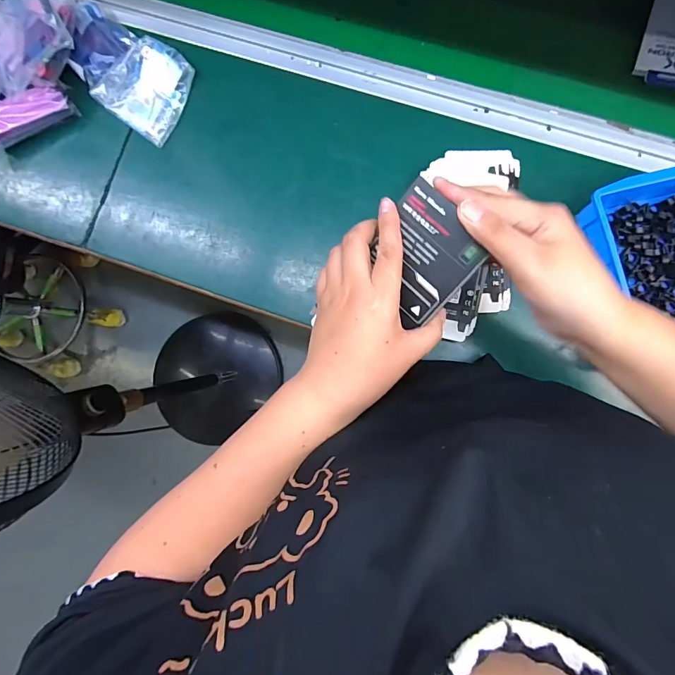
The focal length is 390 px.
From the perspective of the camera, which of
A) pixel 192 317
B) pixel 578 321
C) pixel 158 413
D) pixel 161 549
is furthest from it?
pixel 192 317

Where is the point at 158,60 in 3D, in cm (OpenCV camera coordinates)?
(-21.3, -33.7, 46.9)

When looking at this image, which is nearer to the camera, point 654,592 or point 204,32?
point 654,592

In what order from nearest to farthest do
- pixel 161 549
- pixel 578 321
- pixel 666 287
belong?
pixel 578 321
pixel 161 549
pixel 666 287

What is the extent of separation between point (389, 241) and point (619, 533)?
20.4 centimetres

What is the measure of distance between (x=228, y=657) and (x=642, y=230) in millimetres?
493

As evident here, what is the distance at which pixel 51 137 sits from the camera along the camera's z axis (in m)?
0.522

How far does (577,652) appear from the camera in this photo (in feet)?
0.383

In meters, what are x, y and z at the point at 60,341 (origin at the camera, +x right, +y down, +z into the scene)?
(-0.813, -0.001, 1.269)

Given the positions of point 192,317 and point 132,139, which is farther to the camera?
point 192,317

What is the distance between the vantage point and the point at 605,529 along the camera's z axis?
147mm

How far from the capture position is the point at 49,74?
0.476 m

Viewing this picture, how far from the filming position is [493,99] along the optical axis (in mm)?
439

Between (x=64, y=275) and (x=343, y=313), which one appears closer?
(x=343, y=313)

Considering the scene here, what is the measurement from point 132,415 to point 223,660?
1152 mm

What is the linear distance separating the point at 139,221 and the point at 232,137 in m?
0.155

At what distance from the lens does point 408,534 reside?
0.555 ft

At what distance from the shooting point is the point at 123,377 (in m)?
1.322

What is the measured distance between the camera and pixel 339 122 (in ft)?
1.492

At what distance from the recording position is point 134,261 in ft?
1.650

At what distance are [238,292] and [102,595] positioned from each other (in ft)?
0.995

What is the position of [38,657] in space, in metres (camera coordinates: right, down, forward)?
(-0.151, 0.162, 0.236)

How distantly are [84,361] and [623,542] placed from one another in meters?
1.479
